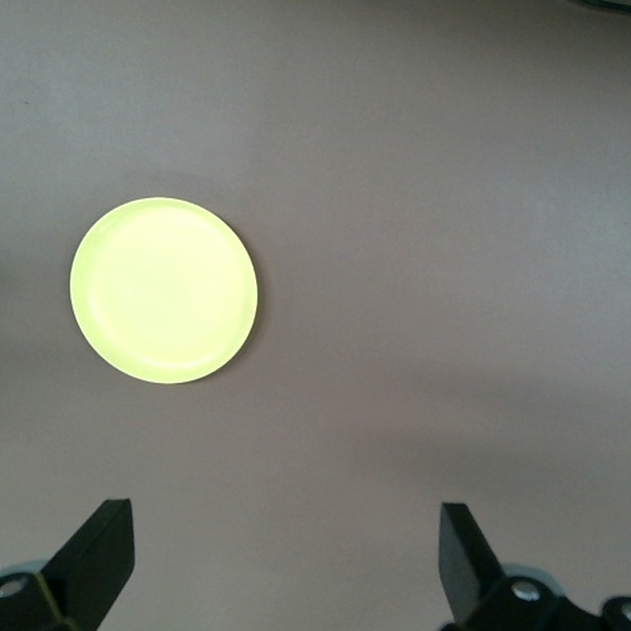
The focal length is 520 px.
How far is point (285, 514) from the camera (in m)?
0.562
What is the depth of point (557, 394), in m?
0.542
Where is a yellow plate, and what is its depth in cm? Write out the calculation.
Position in the image: (163, 286)
Edges: (70, 290), (256, 290)
Apparent span = 256 - 70 = 186 px
Actual span ~ 18.4 cm
Depth = focal length * actual span / apparent span = 520 * 18.4 / 186 = 51.4 cm
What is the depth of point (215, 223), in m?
0.507
